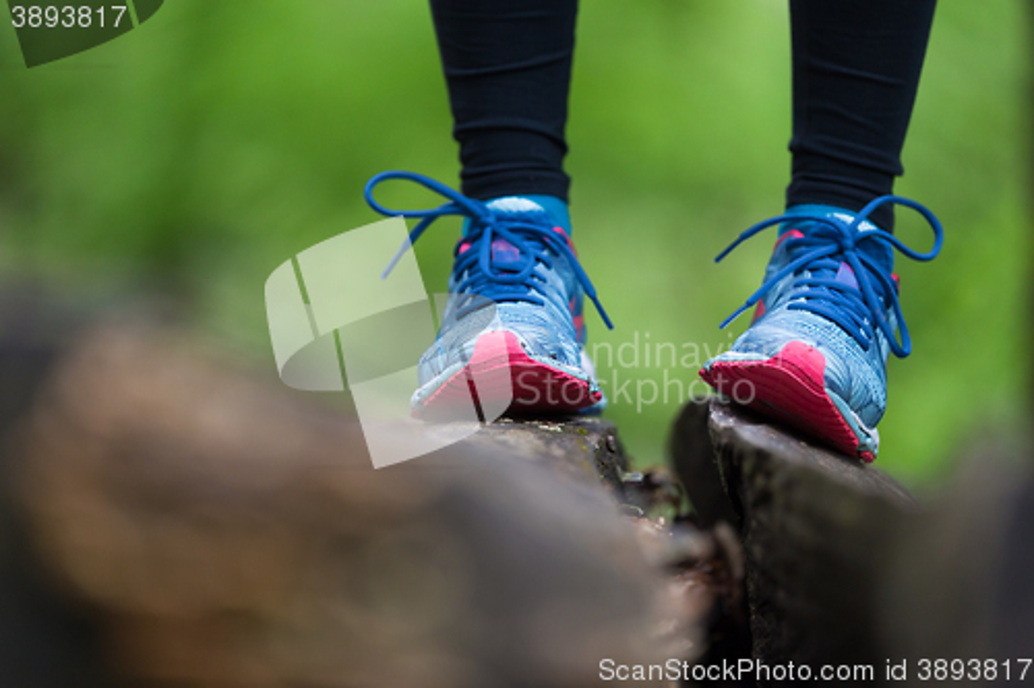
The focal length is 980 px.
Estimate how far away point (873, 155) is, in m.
0.557
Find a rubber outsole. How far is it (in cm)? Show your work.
Position in the image: (507, 385)
Edges: (414, 408), (598, 391)
Span in pixels = √((598 − 414)² + (408 − 391)²) = 185 px
Physical span ≈ 9.3 cm
Depth = focal length × physical span ÷ span in pixels = 980 × 9.3 ÷ 185 = 49.3 cm
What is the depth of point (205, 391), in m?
0.322
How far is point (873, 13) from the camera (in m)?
0.531
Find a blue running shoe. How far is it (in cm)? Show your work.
Position in the image: (824, 325)
Edges: (797, 426), (873, 201)
Span in pixels = √((873 − 797)² + (426 − 201)²) = 237 px
Physical span ≈ 12.4 cm
Depth = focal length × physical span ÷ span in pixels = 980 × 12.4 ÷ 237 = 51.3 cm
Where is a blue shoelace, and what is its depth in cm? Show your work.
Position in the image: (480, 246)
Edges: (367, 184), (613, 327)
Span in pixels = √((613 − 367)² + (327 − 184)²) = 285 px
Physical span ≈ 16.5 cm
Depth = focal length × physical span ÷ span in pixels = 980 × 16.5 ÷ 285 = 56.7 cm
